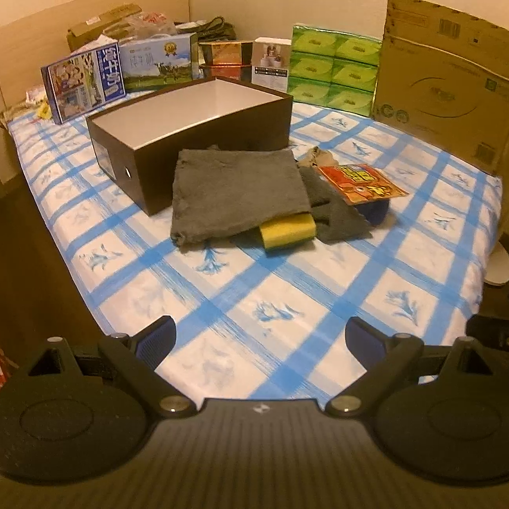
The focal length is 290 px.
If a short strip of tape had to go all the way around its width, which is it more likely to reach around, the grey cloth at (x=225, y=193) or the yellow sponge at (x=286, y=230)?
the yellow sponge
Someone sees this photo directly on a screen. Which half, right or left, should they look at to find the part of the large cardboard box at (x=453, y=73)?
right
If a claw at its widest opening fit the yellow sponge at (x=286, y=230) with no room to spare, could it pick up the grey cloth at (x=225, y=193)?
no
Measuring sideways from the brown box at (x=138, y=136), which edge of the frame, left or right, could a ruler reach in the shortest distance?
left
